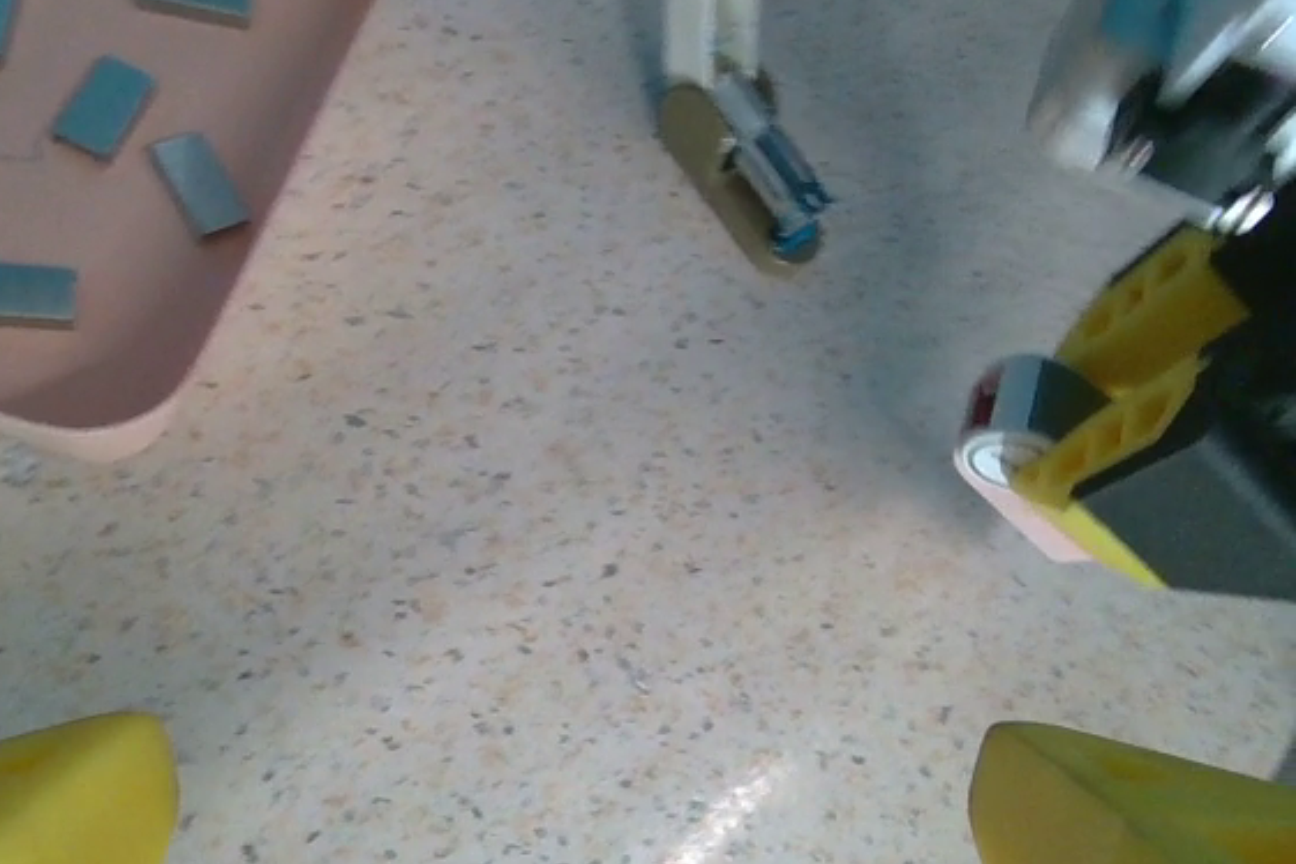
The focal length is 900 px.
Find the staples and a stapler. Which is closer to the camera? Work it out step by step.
Staples: pixel (5, 294), depth ≈ 19.2 cm
Stapler: pixel (742, 172), depth ≈ 27.1 cm
Compare the depths: 19.2 < 27.1
Closer to the camera: staples
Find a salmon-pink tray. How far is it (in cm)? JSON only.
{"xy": [292, 24], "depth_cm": 23.9}
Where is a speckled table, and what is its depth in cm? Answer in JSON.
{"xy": [514, 604], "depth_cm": 22.0}
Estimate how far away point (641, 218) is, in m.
0.268
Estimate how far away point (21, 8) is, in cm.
21.5
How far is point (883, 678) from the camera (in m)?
0.253
